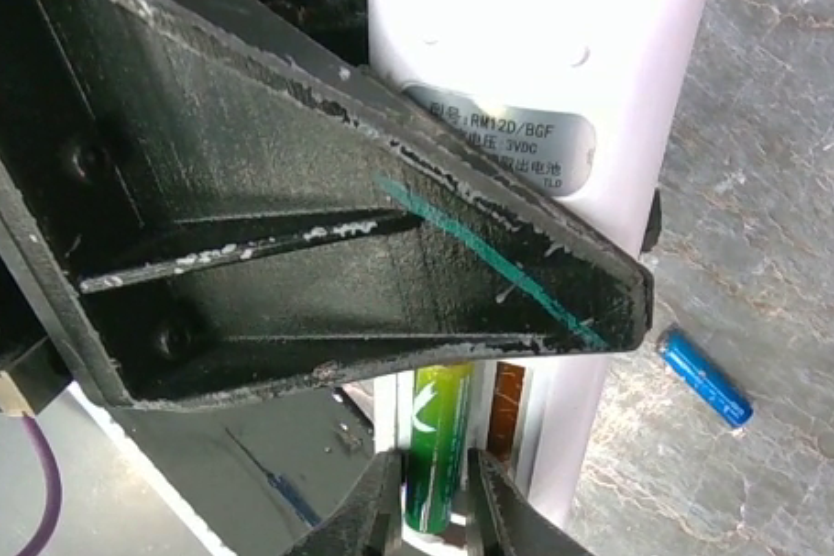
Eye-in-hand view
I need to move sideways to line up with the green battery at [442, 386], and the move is 0.2 cm right.
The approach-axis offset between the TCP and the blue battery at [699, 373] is 8.7 cm.
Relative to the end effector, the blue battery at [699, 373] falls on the right.
